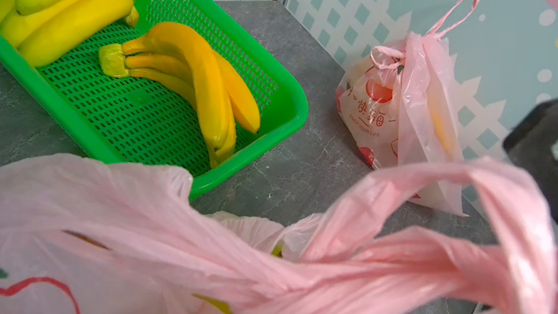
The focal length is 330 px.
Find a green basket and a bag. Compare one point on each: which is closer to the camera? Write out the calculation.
Green basket: pixel (127, 120), depth ≈ 40.8 cm
Bag: pixel (396, 106), depth ≈ 49.5 cm
Depths: 40.8 < 49.5
Closer: green basket
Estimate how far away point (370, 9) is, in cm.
70.8
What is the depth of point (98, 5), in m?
0.397
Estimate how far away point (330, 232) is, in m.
0.093
